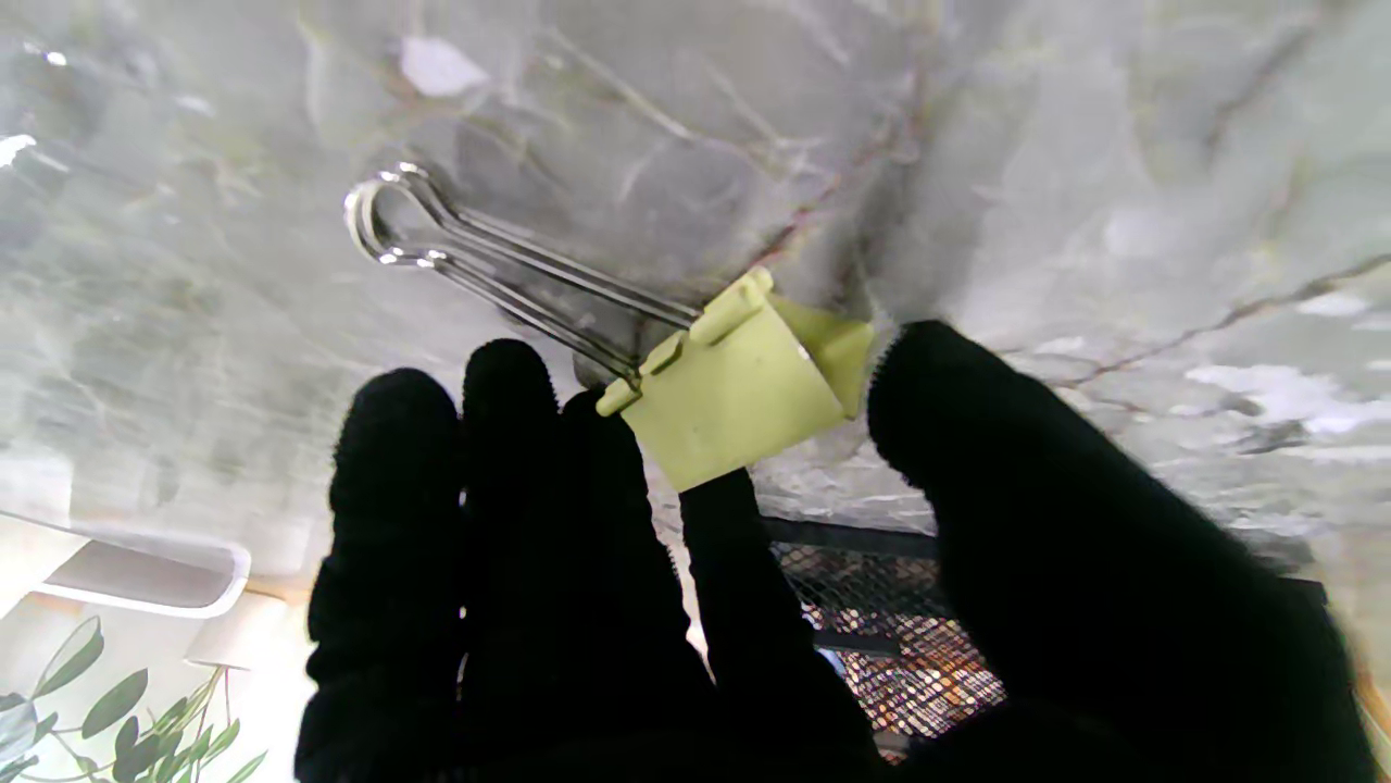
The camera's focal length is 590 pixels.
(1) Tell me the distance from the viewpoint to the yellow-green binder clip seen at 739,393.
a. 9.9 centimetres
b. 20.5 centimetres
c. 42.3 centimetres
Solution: a
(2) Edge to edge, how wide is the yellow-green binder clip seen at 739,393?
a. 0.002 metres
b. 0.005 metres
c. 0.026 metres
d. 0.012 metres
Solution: c
